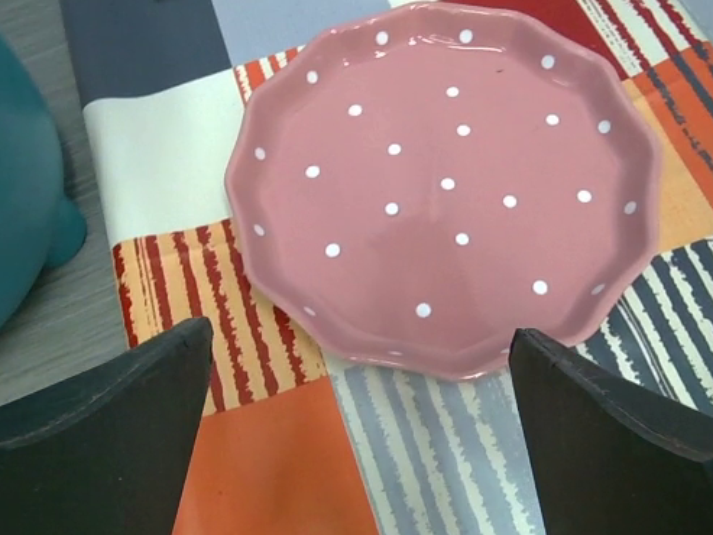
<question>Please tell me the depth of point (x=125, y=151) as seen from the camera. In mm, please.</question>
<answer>297 mm</answer>
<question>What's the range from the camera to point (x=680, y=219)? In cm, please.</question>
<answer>25.9 cm</answer>
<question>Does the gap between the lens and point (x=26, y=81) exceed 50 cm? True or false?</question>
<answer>false</answer>
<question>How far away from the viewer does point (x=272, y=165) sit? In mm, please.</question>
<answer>278 mm</answer>
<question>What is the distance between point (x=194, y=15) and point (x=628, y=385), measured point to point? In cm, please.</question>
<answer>32.3 cm</answer>
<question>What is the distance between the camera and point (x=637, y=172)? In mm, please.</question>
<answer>258 mm</answer>
